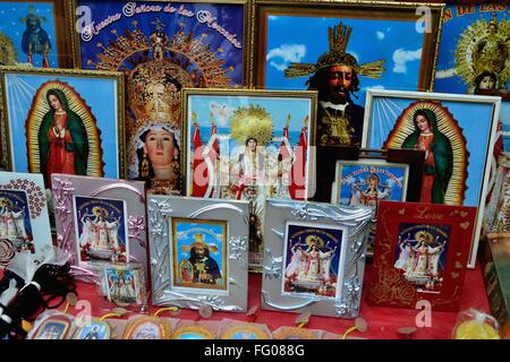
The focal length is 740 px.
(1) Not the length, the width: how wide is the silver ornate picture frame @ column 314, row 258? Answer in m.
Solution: My estimate is 0.16 metres.
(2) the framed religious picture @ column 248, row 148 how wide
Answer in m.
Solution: The framed religious picture @ column 248, row 148: about 0.22 metres.
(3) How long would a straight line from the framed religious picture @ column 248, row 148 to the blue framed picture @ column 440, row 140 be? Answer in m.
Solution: Around 0.32 metres.
